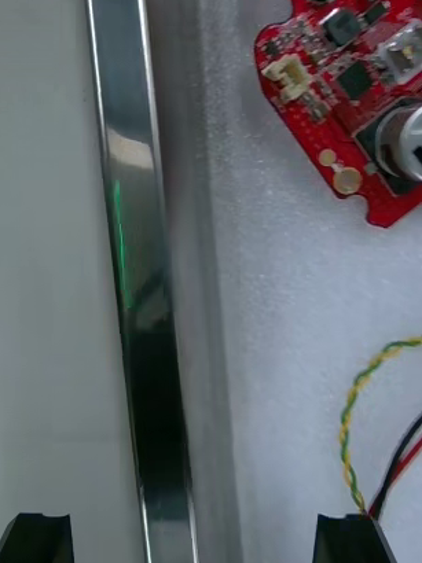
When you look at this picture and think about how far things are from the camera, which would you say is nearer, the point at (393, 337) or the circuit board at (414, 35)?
the circuit board at (414, 35)
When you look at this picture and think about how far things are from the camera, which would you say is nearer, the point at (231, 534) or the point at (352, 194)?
the point at (352, 194)
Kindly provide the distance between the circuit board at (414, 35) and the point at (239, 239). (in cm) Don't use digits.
six centimetres
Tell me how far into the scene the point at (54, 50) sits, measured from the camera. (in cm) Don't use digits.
thirteen centimetres
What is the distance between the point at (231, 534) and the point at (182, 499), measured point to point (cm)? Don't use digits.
four centimetres
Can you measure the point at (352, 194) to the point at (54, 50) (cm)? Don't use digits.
eight centimetres
